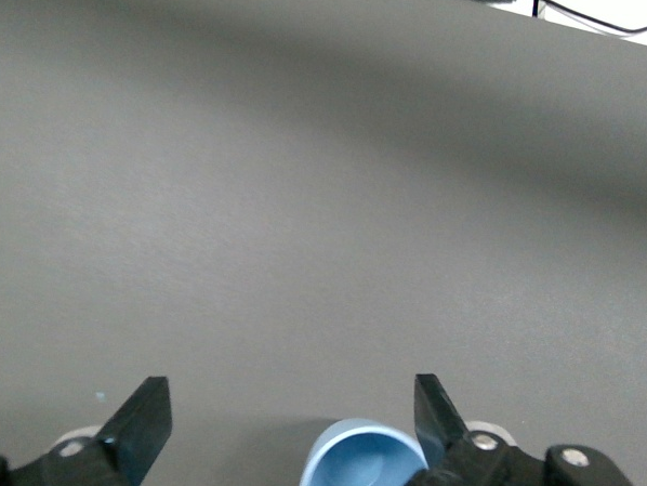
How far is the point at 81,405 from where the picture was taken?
32.3 cm
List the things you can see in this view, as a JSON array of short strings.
["light blue cup", "black gripper fingers", "plain grey surface", "black cable"]
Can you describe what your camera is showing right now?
My two black gripper fingers are at the bottom of the view in front of a plain grey surface, with a light blue cup beside the right finger and a dark cable in the top right corner.
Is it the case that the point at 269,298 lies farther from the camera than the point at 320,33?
no
